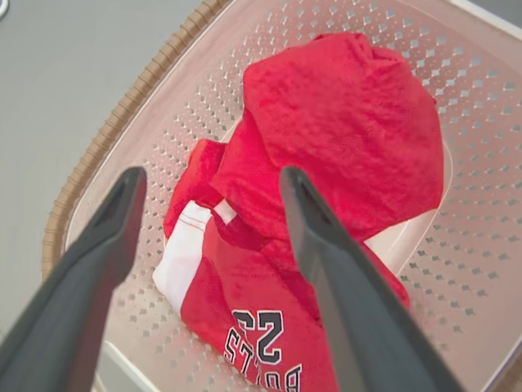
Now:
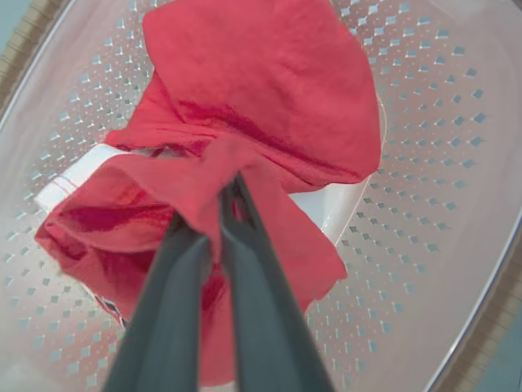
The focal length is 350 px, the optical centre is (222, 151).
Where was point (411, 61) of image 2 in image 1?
[479, 111]
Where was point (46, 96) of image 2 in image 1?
[169, 98]
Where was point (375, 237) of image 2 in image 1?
[435, 272]
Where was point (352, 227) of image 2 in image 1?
[412, 264]
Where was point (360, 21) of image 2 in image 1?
[434, 73]
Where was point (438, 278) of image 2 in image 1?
[498, 301]
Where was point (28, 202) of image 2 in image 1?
hidden
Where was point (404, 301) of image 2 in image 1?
[462, 323]
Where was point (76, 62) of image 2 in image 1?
[195, 77]
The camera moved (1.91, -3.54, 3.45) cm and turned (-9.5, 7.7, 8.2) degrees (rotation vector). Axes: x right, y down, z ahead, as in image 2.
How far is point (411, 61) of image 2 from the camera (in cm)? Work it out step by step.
Match in image 1: (479, 111)
Lens distortion: small
Corrected for the turn = (479, 111) rotated by (9.5, -7.7, -8.2) degrees = (409, 25)
Disparity in y = 25 - 61 = -36 px
Pixels from centre = 25 - 151 = -126 px
Depth = (focal length * move down - pixels from centre * move ahead) / disparity = (350 * (-3.54) - (-126) * 3.45) / (-36) = (-1239 - (-434.7)) / (-36) = -804.3 / (-36) = 22.3 cm
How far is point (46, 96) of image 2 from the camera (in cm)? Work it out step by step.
Match in image 1: (169, 98)
Lens distortion: small
Corrected for the turn = (169, 98) rotated by (9.5, -7.7, -8.2) degrees = (105, 46)
Disparity in x = 105 - 46 = 59 px
Pixels from centre = 105 - 222 = -117 px
Depth = (focal length * move right - pixels from centre * move ahead) / disparity = (350 * 1.91 - (-117) * 3.45) / 59 = (668.5 - (-403.65)) / 59 = 1072.15 / 59 = 18.2 cm
